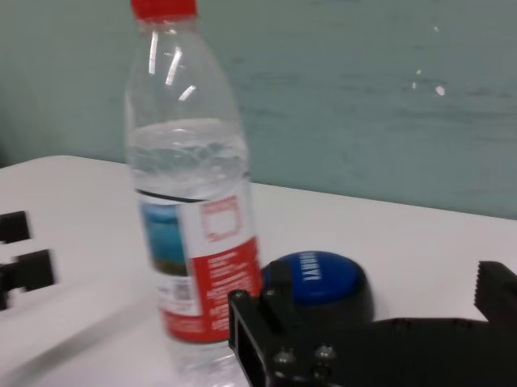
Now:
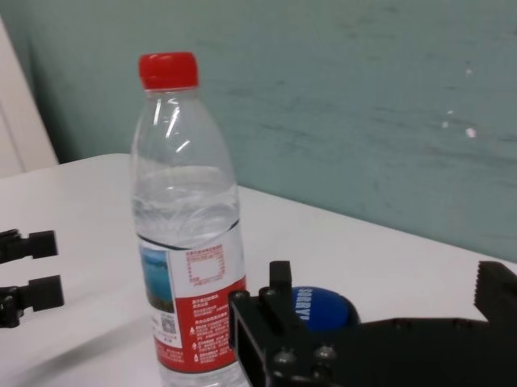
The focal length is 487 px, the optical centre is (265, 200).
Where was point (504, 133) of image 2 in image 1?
[473, 87]
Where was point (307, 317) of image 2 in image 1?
[316, 276]
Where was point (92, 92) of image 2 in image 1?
[20, 94]
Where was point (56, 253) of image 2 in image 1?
[31, 236]
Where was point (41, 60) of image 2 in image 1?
out of view
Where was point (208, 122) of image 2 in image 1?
[210, 61]
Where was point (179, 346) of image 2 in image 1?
[195, 313]
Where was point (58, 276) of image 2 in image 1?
[47, 251]
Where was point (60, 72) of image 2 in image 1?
out of view
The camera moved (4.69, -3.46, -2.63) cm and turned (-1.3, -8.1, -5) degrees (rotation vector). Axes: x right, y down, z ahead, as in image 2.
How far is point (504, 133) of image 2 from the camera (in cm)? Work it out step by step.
Match in image 1: (473, 87)
Lens distortion: small
Without the rotation = (473, 87) rotated by (1.3, 8.1, 5) degrees = (572, 89)
Shift in x = 572 - 504 = 68 px
Pixels from centre = 572 - 265 = 307 px
Depth = (focal length * move right - pixels from centre * move ahead) / shift = (487 * 4.69 - 307 * (-2.63)) / 68 = (2284.03 - (-807.41)) / 68 = 3091.44 / 68 = 45.5 cm
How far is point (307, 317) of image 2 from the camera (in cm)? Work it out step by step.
Match in image 1: (316, 276)
Lens distortion: small
Without the rotation = (316, 276) rotated by (1.3, 8.1, 5) degrees = (380, 274)
Shift in x = 380 - 307 = 73 px
Pixels from centre = 380 - 265 = 115 px
Depth = (focal length * move right - pixels from centre * move ahead) / shift = (487 * 4.69 - 115 * (-2.63)) / 73 = (2284.03 - (-302.45)) / 73 = 2586.48 / 73 = 35.4 cm
